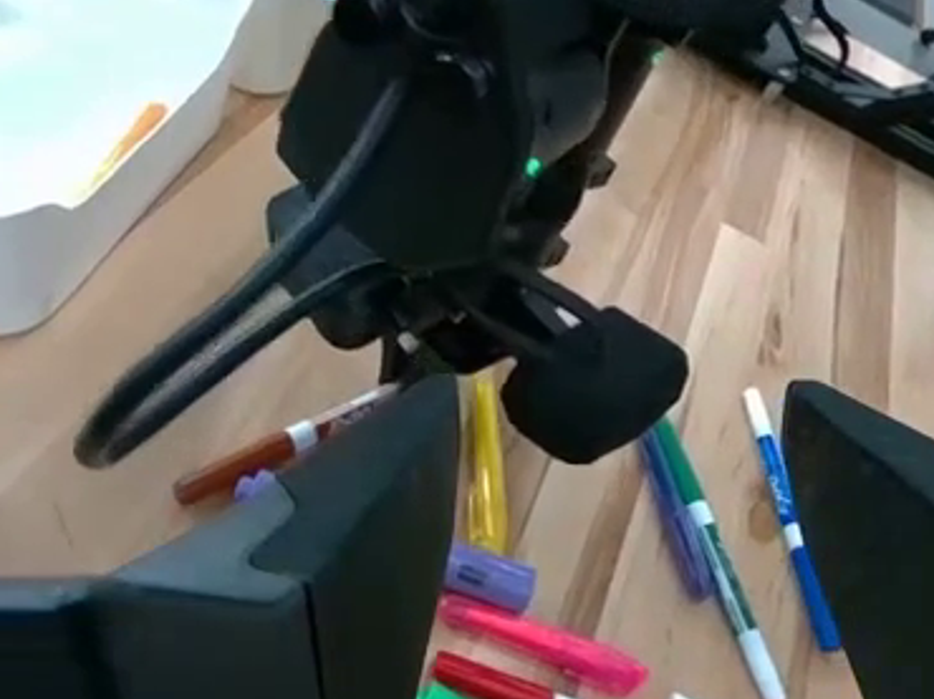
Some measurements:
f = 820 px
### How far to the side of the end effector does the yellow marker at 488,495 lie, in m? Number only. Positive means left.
0.043

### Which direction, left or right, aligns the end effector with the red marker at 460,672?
left

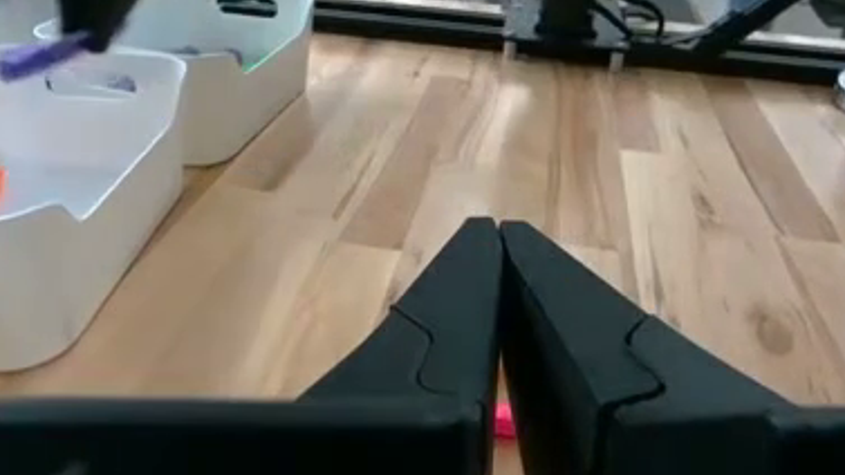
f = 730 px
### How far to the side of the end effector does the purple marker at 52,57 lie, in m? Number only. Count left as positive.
0.210

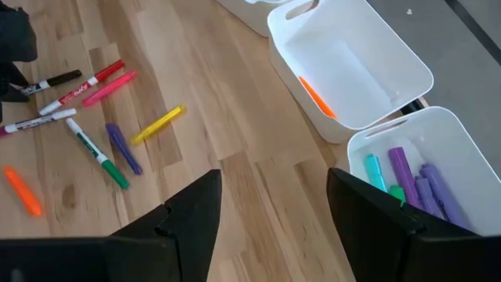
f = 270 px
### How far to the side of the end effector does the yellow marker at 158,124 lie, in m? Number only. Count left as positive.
0.141

